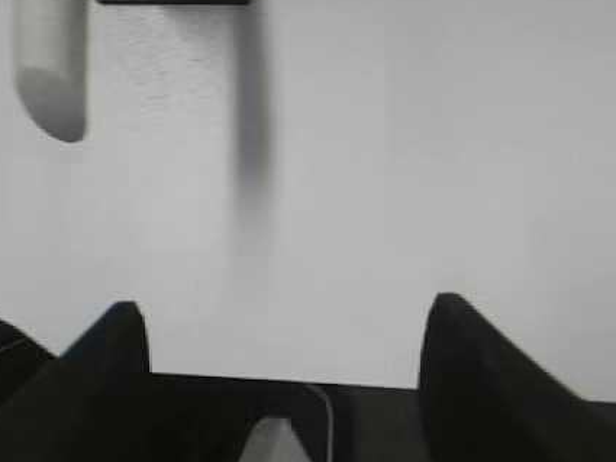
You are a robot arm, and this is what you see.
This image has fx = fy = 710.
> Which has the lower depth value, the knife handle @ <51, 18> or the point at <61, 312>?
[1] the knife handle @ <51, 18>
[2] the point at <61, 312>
1
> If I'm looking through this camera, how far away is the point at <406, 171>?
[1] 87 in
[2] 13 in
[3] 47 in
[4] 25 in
2
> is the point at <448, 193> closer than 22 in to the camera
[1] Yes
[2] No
1
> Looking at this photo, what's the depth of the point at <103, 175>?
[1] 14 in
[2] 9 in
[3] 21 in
1
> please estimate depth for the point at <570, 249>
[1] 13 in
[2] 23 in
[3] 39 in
1
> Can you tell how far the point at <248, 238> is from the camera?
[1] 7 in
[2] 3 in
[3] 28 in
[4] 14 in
4
